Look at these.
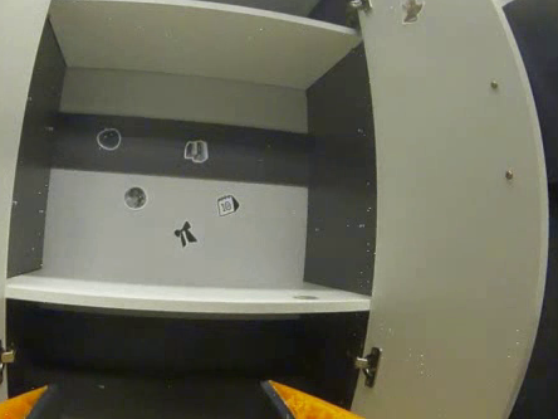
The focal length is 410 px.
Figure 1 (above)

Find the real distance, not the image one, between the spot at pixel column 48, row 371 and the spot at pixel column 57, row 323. 0.099 metres
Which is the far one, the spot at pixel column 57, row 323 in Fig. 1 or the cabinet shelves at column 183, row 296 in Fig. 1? the spot at pixel column 57, row 323 in Fig. 1
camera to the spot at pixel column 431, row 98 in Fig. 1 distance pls 0.413 metres
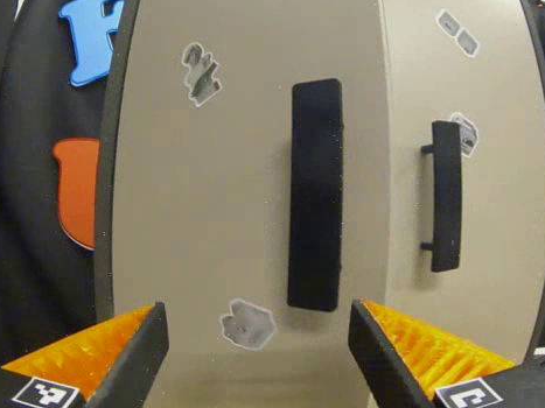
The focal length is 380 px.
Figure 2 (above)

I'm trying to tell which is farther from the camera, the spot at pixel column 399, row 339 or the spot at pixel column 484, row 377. the spot at pixel column 399, row 339
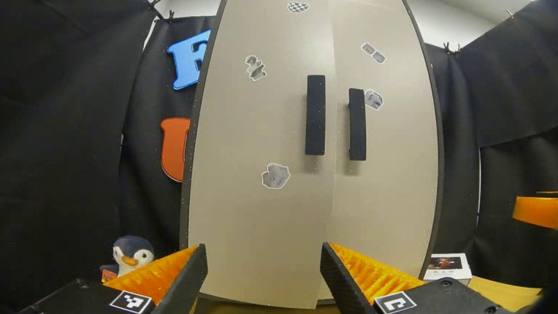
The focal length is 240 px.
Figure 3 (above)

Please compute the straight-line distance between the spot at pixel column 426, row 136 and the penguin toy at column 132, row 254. 0.756 metres
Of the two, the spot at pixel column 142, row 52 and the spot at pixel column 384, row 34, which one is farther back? the spot at pixel column 142, row 52
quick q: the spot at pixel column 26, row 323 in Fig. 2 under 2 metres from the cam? yes
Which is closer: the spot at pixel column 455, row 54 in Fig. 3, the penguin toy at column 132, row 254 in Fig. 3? the penguin toy at column 132, row 254 in Fig. 3
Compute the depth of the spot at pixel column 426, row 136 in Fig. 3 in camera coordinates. 0.435 metres
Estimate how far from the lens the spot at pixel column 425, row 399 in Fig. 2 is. 0.083 metres
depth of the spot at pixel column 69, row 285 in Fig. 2 0.843 metres
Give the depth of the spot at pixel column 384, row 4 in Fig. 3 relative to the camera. 0.467 metres
